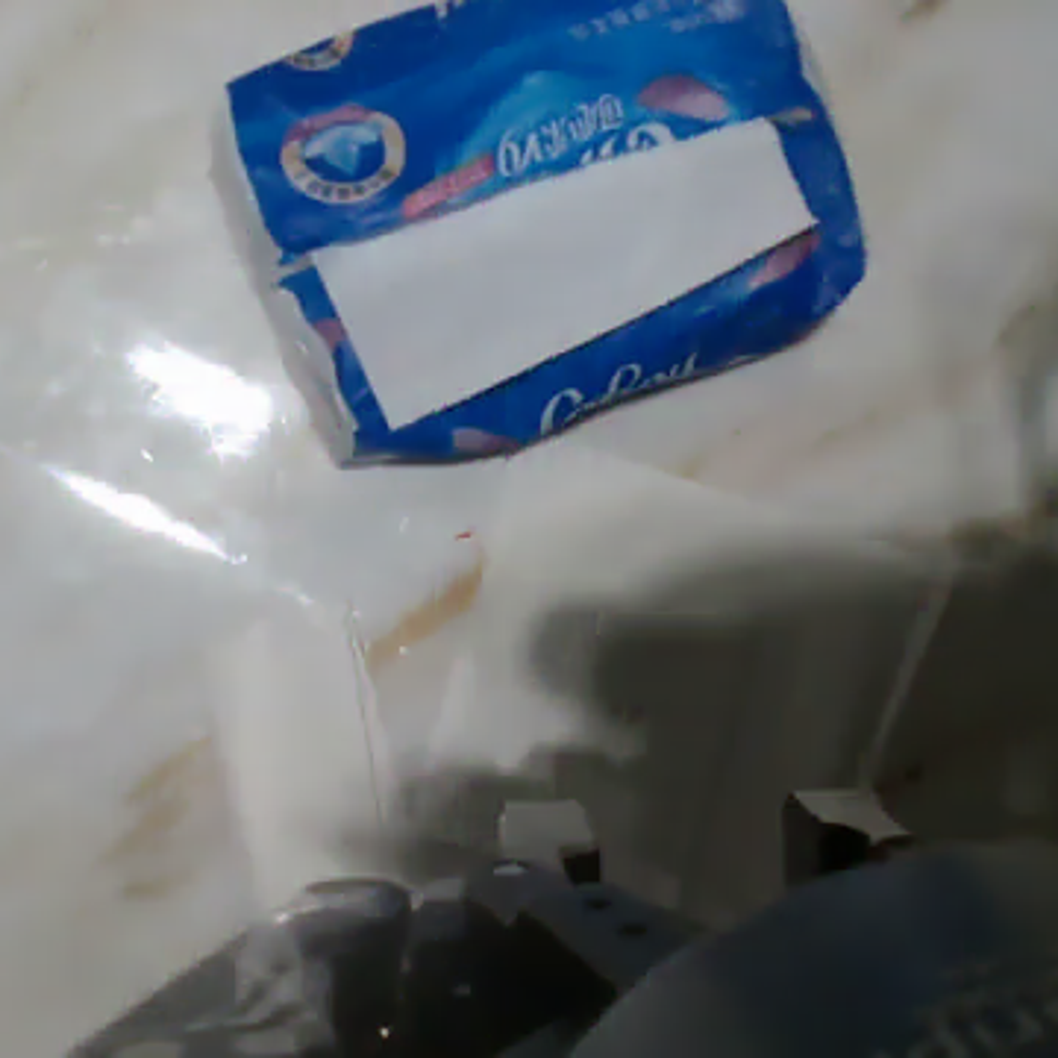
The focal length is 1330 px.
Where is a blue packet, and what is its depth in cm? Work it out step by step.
Location: (477, 98)
Edges: (267, 298), (821, 103)
Span in the image = sqrt((821 - 267)^2 + (298 - 103)^2) = 587 px
True span ≈ 15.0 cm
Depth = focal length * true span / span in the image = 1330 * 15.0 / 587 = 34.0 cm
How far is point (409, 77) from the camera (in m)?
0.331
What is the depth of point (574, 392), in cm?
33.8
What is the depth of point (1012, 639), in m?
0.396
